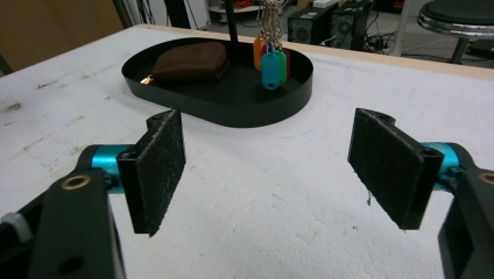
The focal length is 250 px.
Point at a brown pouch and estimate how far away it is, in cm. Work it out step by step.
Location: (189, 61)
Edge pixels: (156, 64), (228, 60)
Size in pixels = √((228 - 156)² + (64 - 60)²) = 72 px
Physical size ≈ 11.0 cm
Distance = focal length × physical size / size in pixels = 250 × 11.0 / 72 = 38.2 cm
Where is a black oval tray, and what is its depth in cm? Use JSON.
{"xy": [233, 107], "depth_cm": 26.2}
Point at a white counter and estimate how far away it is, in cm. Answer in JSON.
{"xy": [280, 222], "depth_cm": 18.7}
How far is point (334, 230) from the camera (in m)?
0.177
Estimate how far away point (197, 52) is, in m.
0.384
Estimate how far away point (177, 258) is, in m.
0.176
